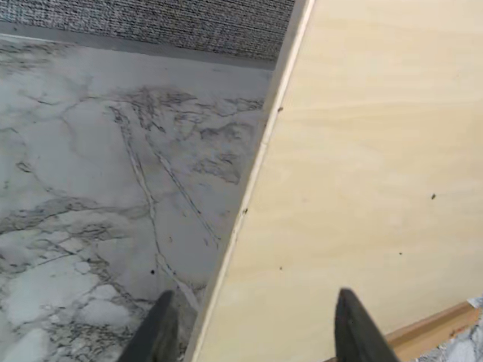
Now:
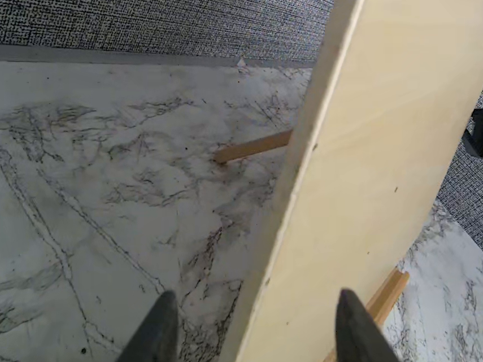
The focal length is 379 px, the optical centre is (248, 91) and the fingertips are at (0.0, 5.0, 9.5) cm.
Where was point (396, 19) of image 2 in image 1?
[373, 19]
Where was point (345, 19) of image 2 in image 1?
[300, 12]
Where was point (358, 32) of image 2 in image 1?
[313, 23]
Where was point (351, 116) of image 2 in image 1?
[328, 94]
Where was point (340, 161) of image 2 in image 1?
[324, 134]
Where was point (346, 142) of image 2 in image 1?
[326, 117]
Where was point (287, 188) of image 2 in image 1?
[259, 138]
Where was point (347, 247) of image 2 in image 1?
[354, 227]
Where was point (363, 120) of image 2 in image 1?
[349, 102]
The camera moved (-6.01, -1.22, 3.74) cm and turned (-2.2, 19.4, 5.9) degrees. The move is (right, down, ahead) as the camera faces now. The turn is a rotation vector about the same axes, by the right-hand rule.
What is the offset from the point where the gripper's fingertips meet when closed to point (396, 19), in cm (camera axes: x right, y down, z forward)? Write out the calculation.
Same point in image 1: (373, 19)
Lens distortion: small
Corrected for the turn = (373, 19) rotated by (2.2, -19.4, -5.9) degrees = (233, 2)
Disparity in x = 233 - 396 = -163 px
Pixels from centre = 233 - 248 = -15 px
Depth = (focal length × move right - pixels from centre × move ahead) / disparity = (379 × (-6.01) - (-15) × 3.74) / (-163) = (-2277.79 - (-56.1)) / (-163) = -2221.69 / (-163) = 13.6 cm
Right of the camera ≈ 5.3 cm
Down from the camera ≈ -2.4 cm
From the fingertips = (right, down, depth) - fingertips = (5.3, -2.4, 13.6) - (0.0, 5.0, 9.5) = (5.3, -7.4, 4.1) cm
Between the fingers? no
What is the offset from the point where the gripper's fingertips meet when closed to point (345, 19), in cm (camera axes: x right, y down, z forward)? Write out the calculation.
Same point in image 1: (300, 12)
Lens distortion: small
Corrected for the turn = (300, 12) rotated by (2.2, -19.4, -5.9) degrees = (161, -3)
Disparity in x = 161 - 345 = -184 px
Pixels from centre = 161 - 248 = -87 px
Depth = (focal length × move right - pixels from centre × move ahead) / disparity = (379 × (-6.01) - (-87) × 3.74) / (-184) = (-2277.79 - (-325.38)) / (-184) = -1952.41 / (-184) = 10.6 cm
Right of the camera = (x - centre x) × depth / focal length = (345 - 248) × 10.6 / 379 = 2.7 cm
Down from the camera = (y - centre y) × depth / focal length = (19 - 91) × 10.6 / 379 = -2.0 cm
From the fingertips = (right, down, depth) - fingertips = (2.7, -2.0, 10.6) - (0.0, 5.0, 9.5) = (2.7, -7.0, 1.1) cm
Between the fingers? no
